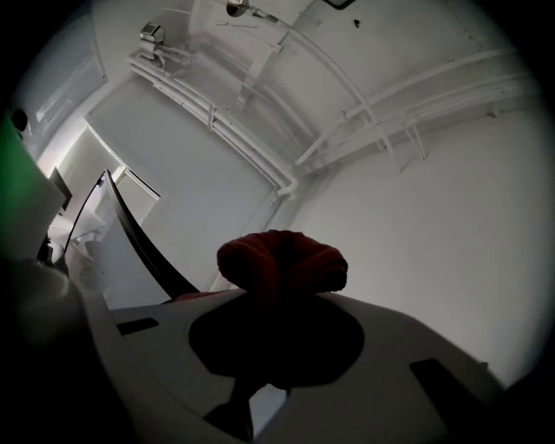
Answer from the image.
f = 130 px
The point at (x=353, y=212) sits 1.2m from the camera.
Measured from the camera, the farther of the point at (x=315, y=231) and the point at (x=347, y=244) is the point at (x=315, y=231).
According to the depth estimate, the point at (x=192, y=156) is 1.4m from the camera.
